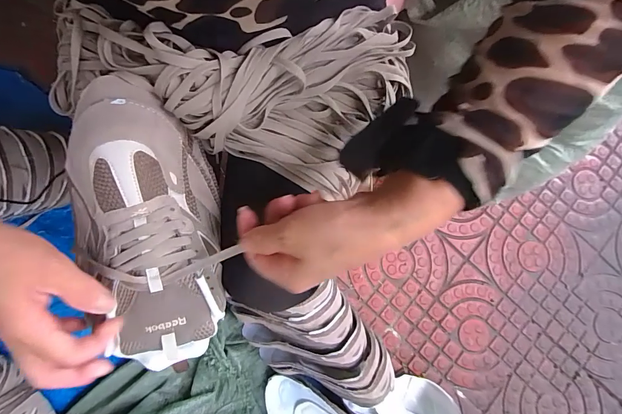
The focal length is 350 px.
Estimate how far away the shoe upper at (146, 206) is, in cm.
31.5
